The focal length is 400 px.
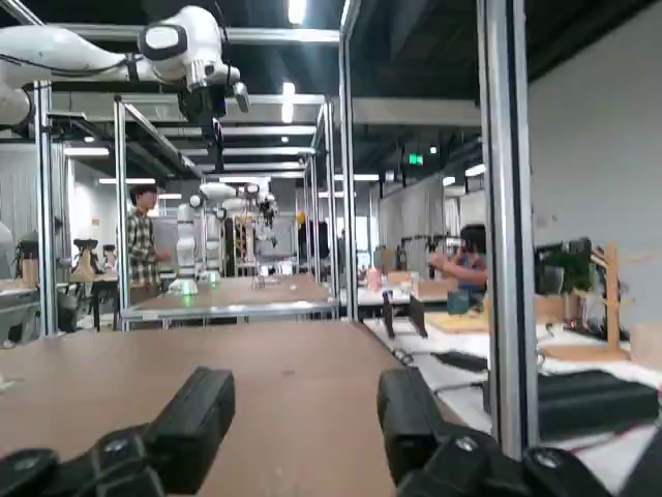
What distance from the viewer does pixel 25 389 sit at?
90.3 centimetres

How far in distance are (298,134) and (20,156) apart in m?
3.384

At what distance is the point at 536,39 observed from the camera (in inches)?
168.99

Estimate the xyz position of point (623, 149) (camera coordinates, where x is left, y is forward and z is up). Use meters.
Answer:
(-2.733, 3.747, 0.975)

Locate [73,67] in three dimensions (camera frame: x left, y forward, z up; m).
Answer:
(0.580, 0.884, 0.412)

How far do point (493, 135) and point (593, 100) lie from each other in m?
4.557

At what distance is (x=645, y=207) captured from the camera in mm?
3558

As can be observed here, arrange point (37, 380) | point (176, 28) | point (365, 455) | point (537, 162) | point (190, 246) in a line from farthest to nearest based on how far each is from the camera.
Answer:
point (537, 162)
point (190, 246)
point (37, 380)
point (176, 28)
point (365, 455)

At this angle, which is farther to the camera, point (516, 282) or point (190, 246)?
point (190, 246)

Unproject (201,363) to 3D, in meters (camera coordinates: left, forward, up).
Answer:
(0.356, 1.068, -0.298)

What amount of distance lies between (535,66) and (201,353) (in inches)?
200.11

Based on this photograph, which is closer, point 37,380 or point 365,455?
point 365,455

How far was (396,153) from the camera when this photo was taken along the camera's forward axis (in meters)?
6.193

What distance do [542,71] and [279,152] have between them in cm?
334.9

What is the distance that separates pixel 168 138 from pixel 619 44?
13.791 feet

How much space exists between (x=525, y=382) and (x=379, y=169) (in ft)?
19.278

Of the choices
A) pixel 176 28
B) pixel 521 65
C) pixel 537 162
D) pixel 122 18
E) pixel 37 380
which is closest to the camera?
pixel 521 65

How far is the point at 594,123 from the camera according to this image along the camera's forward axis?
4039 mm

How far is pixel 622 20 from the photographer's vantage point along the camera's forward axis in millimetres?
3688

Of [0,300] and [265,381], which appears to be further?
[0,300]

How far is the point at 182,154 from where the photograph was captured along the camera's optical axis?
3521mm

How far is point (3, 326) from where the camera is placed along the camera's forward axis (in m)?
3.669

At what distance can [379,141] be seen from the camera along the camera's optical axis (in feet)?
20.243
